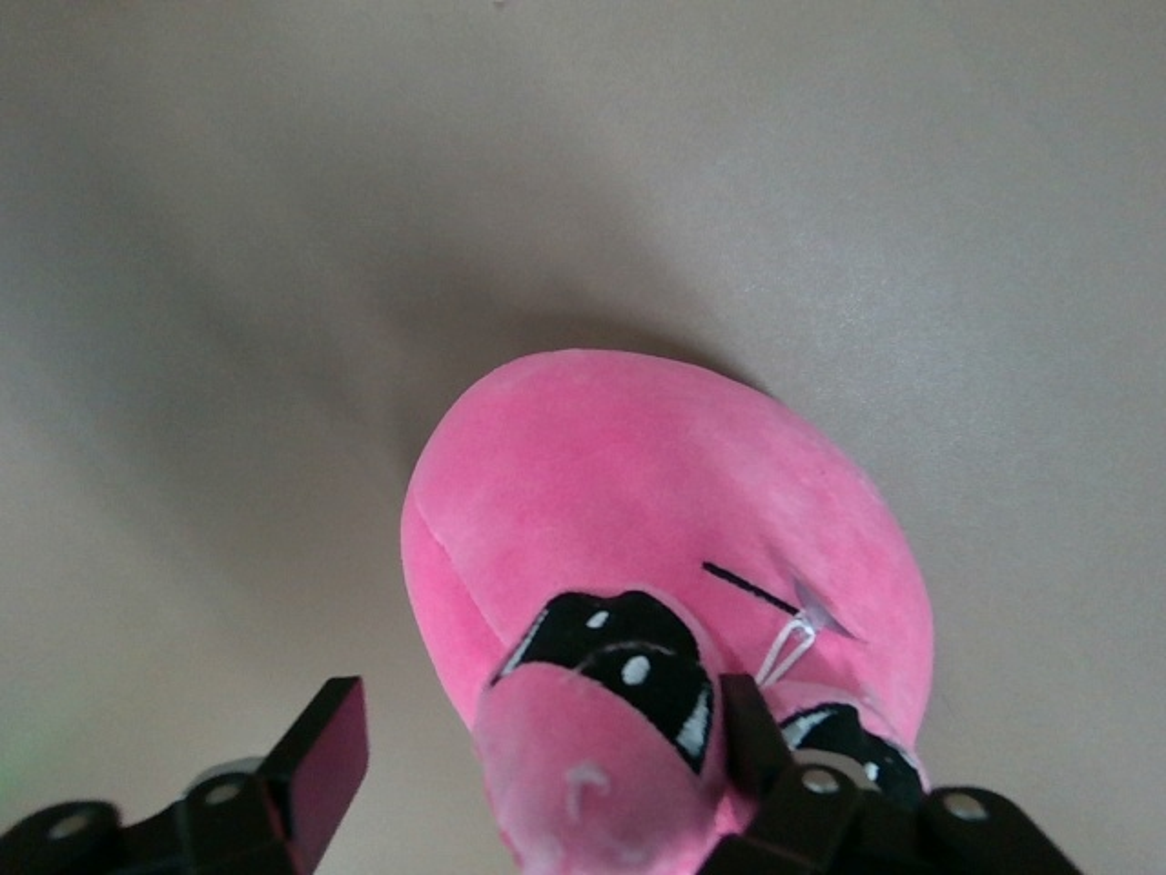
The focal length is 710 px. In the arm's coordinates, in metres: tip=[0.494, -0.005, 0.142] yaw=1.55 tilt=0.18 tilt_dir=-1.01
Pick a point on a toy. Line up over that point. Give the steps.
Toy: at (629, 533)
Spot straight below the gripper: (541, 697)
Offset right in the image ~ 0.018 m
Offset up in the image ~ 0.032 m
Image right, in the arm's axes = (cos(yaw), sin(yaw)) = (cos(1.55), sin(1.55)) = (0.021, 1.000)
Image up, in the arm's axes = (-sin(yaw), cos(yaw)) = (-1.000, 0.021)
Move = offset right * image right + offset up * image up = 0.018 * (0.021, 1.000) + 0.032 * (-1.000, 0.021) = (-0.032, 0.019) m
New position = tip + move = (0.494, -0.005) + (-0.032, 0.019) = (0.462, 0.014) m
Distance to move = sqrt((-0.032)**2 + 0.019**2) = 0.037 m
Lined up before the move (within 0.02 m)? 0.037 >= 0.02, so no
